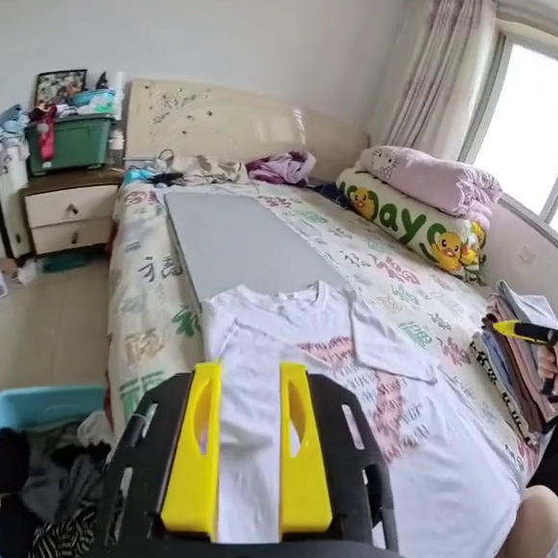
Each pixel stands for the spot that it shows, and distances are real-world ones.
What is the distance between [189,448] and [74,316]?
1275mm

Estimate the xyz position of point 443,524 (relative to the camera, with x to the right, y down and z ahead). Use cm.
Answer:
(25.3, 31.7, 23.1)

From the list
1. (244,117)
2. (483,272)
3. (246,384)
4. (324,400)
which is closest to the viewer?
(324,400)

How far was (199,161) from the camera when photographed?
4.859 ft

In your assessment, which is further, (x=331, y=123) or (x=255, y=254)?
(x=331, y=123)

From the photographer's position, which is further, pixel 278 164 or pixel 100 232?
pixel 278 164

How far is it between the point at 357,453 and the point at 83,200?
1521 millimetres

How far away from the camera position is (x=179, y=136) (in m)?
1.606

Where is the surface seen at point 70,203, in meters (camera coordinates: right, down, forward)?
(-1.002, -0.451, 1.098)

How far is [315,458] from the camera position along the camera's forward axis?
6.6cm

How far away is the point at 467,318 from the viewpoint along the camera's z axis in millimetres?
893

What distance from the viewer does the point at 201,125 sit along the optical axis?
1649 millimetres

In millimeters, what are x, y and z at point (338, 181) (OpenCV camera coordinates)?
(400, -662, 1783)

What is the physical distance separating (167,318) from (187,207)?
630mm

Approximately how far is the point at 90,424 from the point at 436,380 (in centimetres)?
82.5

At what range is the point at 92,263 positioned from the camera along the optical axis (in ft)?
4.340

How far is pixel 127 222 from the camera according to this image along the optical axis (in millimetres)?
835

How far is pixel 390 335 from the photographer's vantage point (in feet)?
1.917

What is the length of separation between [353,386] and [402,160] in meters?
1.396

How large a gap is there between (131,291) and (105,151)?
4.159 feet

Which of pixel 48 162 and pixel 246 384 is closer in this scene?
pixel 246 384

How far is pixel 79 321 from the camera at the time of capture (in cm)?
96.8

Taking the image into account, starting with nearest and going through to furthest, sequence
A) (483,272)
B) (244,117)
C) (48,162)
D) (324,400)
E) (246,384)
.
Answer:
(324,400)
(246,384)
(48,162)
(483,272)
(244,117)
